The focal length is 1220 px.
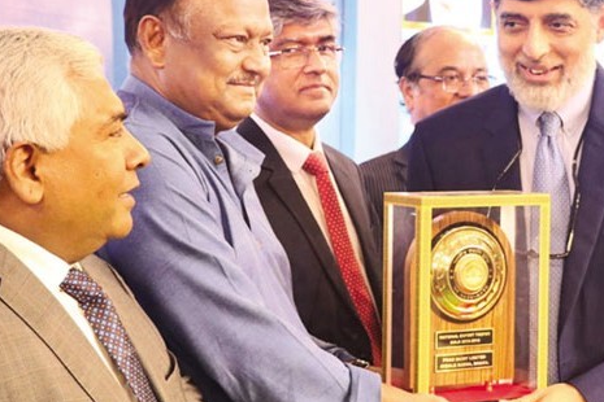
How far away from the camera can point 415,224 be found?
2312 mm

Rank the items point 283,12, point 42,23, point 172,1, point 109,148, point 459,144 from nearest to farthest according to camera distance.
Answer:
point 109,148 < point 172,1 < point 459,144 < point 283,12 < point 42,23

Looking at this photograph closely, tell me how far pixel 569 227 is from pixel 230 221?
0.75 meters

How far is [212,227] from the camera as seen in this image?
2038 mm

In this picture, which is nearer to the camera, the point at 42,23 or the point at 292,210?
the point at 292,210

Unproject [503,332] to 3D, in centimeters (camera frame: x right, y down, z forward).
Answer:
(40, 26, 244)

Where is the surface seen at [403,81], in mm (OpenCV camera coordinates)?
(334, -395, 4041)

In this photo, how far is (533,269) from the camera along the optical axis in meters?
2.42

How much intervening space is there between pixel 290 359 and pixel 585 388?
66 cm

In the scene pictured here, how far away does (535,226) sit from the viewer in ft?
7.91

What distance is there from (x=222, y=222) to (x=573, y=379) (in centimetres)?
78

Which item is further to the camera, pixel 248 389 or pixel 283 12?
pixel 283 12

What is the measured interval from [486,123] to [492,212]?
1.00 feet

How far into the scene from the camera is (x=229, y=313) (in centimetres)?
199

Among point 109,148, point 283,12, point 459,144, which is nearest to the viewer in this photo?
point 109,148

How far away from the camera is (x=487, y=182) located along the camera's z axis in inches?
102

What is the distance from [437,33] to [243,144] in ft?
5.93

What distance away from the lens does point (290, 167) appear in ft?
9.88

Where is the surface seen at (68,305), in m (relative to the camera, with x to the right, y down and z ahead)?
(-0.34, 0.15, 1.76)

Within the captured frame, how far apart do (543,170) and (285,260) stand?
0.61 meters

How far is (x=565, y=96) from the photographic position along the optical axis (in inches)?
99.6

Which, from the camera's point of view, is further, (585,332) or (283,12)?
(283,12)

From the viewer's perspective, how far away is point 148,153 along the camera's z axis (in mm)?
1907
